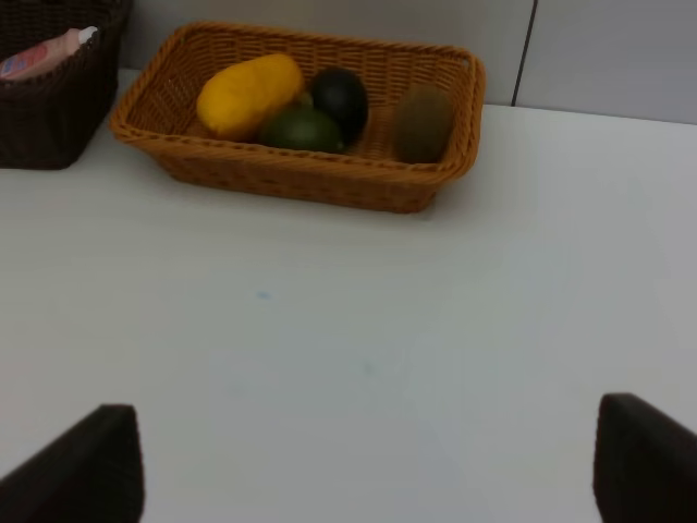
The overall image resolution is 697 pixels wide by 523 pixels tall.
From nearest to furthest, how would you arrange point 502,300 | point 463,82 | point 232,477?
point 232,477 < point 502,300 < point 463,82

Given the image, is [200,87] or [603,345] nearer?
[603,345]

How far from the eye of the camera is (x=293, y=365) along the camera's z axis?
17.63 inches

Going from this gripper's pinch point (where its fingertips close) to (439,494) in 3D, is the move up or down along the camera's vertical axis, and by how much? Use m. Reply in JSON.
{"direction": "down", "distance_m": 0.102}

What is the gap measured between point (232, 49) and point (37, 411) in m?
0.396

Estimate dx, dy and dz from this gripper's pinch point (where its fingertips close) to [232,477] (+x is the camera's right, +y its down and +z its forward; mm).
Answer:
(-74, 95, 273)

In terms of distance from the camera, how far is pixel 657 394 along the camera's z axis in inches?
17.02

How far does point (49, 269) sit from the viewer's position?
0.508 metres

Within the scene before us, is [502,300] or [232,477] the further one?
[502,300]

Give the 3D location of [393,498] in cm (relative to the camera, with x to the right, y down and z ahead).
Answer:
(2.6, 13.5, 38.4)

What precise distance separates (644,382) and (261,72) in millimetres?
400

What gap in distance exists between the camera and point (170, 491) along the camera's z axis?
0.387m

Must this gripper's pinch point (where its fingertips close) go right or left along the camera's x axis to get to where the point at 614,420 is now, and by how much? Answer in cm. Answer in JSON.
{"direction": "right", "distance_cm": 4.3}

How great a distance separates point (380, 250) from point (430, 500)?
206mm

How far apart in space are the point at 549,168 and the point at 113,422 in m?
0.546

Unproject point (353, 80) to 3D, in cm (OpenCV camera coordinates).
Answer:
(0.4, -16.5, 58.1)

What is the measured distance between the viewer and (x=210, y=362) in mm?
450

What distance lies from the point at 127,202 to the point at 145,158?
0.060 m

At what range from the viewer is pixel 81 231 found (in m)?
0.538

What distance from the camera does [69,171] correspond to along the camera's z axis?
590 mm

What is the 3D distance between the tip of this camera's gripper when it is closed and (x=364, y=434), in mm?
302

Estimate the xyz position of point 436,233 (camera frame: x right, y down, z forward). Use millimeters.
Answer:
(72, -27, 538)

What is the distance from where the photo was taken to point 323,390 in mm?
434

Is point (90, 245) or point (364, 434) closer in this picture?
point (364, 434)

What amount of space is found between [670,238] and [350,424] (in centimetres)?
31.0

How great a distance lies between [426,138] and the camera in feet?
1.832

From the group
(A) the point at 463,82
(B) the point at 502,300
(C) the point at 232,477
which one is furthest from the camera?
(A) the point at 463,82
